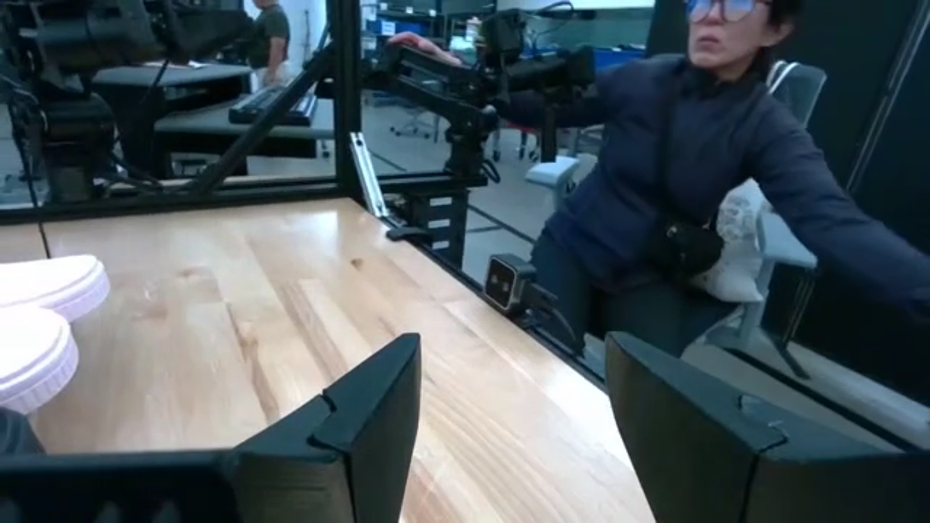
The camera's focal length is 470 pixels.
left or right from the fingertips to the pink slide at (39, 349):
Left
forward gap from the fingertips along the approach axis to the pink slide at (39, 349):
11.7cm
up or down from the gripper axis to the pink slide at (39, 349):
Down
